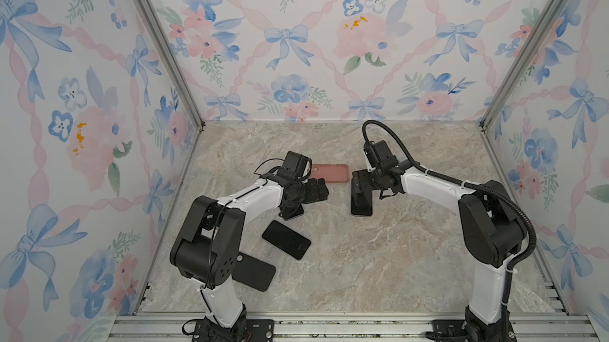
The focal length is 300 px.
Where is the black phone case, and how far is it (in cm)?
(258, 274), 86.1 cm
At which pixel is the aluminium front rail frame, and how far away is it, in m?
(370, 340), 0.759 m
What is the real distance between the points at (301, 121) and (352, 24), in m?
0.449
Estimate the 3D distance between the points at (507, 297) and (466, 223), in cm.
20.4
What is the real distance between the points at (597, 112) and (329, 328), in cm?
87.8
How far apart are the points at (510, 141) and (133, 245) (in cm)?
129.8
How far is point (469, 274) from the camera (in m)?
0.860
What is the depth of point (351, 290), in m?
0.832
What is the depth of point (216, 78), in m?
1.108
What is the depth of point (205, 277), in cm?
47.9
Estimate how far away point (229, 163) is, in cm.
110.9
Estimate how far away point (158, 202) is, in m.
0.982
